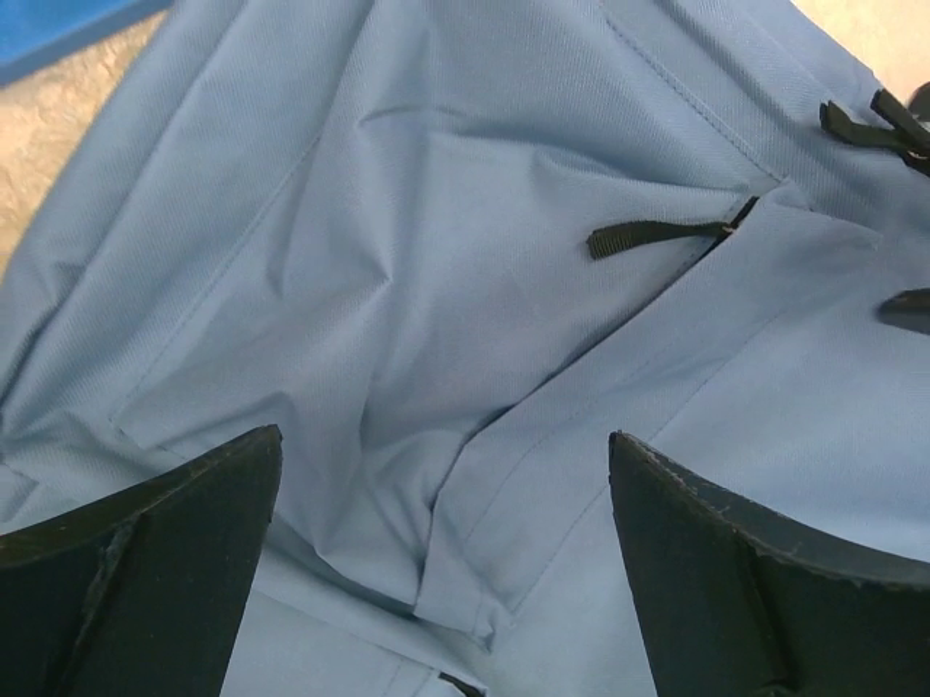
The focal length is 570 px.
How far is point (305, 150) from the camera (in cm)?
19.6
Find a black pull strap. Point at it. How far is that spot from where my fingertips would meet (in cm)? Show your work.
Where the fingertips would meet: at (443, 446), depth ≈ 14.8 cm
Black pull strap: at (618, 238), depth ≈ 20.1 cm
Forward = object depth - fingertip depth = 20.1 - 14.8 = 5.3 cm
Right of the fingertips ≈ 5.9 cm
Down from the fingertips ≈ -6.5 cm
Distance = √(forward² + right² + down²) = √(5.3² + 5.9² + (-6.5)²) = 10.3 cm
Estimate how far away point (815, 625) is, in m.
0.061
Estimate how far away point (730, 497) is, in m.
0.101
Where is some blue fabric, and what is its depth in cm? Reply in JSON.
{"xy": [317, 224], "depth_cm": 18.9}
